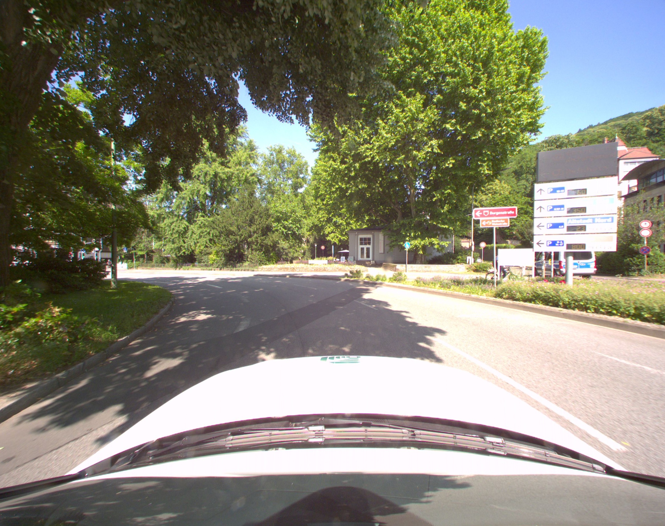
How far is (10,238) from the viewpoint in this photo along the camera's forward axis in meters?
4.05

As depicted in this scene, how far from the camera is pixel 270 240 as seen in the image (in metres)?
33.5

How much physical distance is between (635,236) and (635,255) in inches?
54.8

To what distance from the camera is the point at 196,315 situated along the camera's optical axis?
24.3 feet

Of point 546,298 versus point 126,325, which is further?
point 546,298

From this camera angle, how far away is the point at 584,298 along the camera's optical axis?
21.1 ft

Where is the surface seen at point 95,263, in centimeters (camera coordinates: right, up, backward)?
(-1371, -13, -1412)

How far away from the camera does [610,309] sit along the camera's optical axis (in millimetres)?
5919

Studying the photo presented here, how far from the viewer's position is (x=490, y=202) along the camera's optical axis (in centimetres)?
7274

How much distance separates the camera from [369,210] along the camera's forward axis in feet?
118

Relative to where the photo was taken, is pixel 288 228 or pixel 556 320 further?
pixel 288 228

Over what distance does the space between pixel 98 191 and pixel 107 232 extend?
8.49 metres

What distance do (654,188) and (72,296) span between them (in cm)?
6099

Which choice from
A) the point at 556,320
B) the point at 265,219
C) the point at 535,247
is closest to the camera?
the point at 556,320

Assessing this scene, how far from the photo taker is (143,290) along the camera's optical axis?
40.5ft

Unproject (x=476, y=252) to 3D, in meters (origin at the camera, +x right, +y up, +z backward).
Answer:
(17.23, 1.17, -30.87)

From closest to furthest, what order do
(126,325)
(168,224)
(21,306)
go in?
(21,306) → (126,325) → (168,224)

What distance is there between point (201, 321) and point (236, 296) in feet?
15.2

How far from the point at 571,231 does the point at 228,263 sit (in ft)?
111

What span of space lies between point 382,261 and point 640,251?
80.4 feet

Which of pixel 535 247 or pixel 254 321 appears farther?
pixel 535 247

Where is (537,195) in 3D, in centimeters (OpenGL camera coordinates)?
(697, 228, -865)

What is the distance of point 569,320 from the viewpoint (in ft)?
19.5
